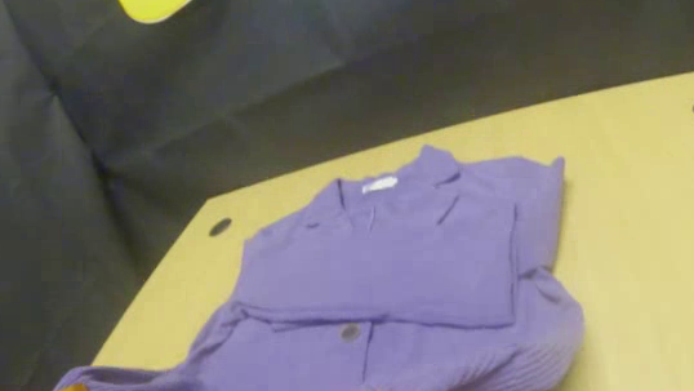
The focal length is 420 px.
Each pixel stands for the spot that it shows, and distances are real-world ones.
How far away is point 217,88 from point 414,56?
1.249 ft

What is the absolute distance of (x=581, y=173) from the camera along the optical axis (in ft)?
1.396

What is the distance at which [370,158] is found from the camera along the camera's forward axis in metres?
0.709

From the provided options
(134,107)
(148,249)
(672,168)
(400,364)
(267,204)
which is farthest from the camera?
(148,249)

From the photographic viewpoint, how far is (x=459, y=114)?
0.655 meters

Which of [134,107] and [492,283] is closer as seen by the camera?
[492,283]

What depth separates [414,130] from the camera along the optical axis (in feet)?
2.292

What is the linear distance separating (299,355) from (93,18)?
0.890 meters

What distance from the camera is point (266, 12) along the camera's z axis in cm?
62.5

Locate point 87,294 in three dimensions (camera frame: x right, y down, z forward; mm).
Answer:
(-848, 339, 1112)

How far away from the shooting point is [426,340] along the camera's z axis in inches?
12.81

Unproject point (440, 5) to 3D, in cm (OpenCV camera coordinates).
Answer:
(12.8, -31.8, 54.1)

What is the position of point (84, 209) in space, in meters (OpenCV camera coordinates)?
(-0.744, 0.032, 1.003)

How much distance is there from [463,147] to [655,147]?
28.0cm

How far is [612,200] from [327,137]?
1.684ft

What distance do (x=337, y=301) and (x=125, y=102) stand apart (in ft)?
2.499

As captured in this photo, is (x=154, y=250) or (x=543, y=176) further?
(x=154, y=250)

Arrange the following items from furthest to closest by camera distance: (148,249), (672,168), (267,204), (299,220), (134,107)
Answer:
(148,249)
(134,107)
(267,204)
(299,220)
(672,168)

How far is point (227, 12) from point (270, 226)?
427mm

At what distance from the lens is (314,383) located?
33.7cm

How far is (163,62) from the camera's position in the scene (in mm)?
747

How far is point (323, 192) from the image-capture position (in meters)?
0.625

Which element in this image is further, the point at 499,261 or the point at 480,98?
the point at 480,98
